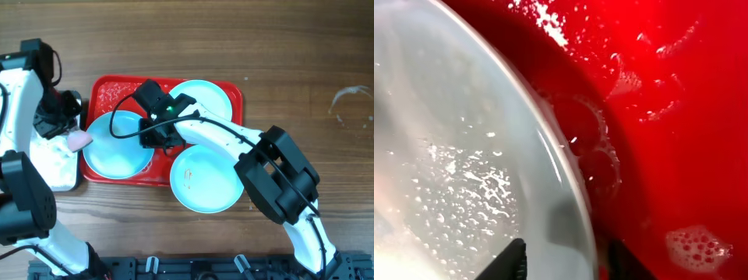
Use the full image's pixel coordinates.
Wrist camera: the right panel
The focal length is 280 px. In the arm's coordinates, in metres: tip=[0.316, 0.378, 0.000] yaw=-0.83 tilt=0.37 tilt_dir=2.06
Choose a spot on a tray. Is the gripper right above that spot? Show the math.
Tray: pixel (679, 127)
Going straight down, the gripper lands at: (569, 247)
Gap right in the picture ~ 0.031 m
Gap up in the picture ~ 0.046 m
Picture right, in the arm's axes = (cos(yaw), sin(yaw)) = (cos(-0.83), sin(-0.83)) = (0.675, -0.738)
Picture up, in the arm's axes = (-sin(yaw), cos(yaw)) = (0.738, 0.675)
Move = gap right * picture right + gap up * picture up = 0.031 * (0.675, -0.738) + 0.046 * (0.738, 0.675) = (0.055, 0.008) m
Goal = tip + move = (0.316, 0.378) + (0.055, 0.008) = (0.371, 0.386) m
Distance to move = sqrt(0.055**2 + 0.008**2) = 0.056 m
Lined up (within 0.02 m)? 0.056 >= 0.02, so no
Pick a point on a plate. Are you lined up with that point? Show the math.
Plate: pixel (402, 169)
Going straight down, the gripper lands at: (569, 247)
Gap right in the picture ~ -0.079 m
Gap up in the picture ~ 0.016 m
Picture right, in the arm's axes = (cos(yaw), sin(yaw)) = (cos(-0.83), sin(-0.83)) = (0.675, -0.738)
Picture up, in the arm's axes = (-sin(yaw), cos(yaw)) = (0.738, 0.675)
Move = gap right * picture right + gap up * picture up = -0.079 * (0.675, -0.738) + 0.016 * (0.738, 0.675) = (-0.042, 0.069) m
Goal = tip + move = (0.316, 0.378) + (-0.042, 0.069) = (0.274, 0.447) m
Distance to move = sqrt((-0.042)**2 + 0.069**2) = 0.081 m
Lined up (within 0.02 m)? 0.081 >= 0.02, so no
